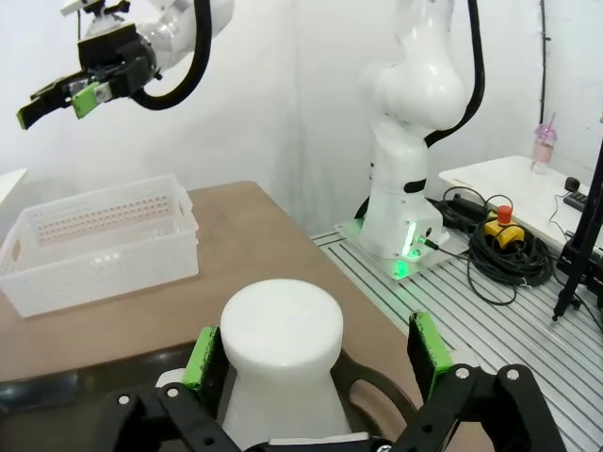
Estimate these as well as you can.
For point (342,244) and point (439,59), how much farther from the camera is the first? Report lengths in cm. My estimate is 25.0 cm.
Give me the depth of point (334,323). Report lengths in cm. Its depth is about 12.1 cm.
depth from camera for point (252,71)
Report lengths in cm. The camera is 121.7 cm from point (252,71).
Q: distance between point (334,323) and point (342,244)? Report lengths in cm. roughly 65.8 cm
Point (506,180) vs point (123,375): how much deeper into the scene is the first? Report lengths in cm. By about 74.9 cm.
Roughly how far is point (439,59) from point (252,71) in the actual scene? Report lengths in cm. Around 87.3 cm.
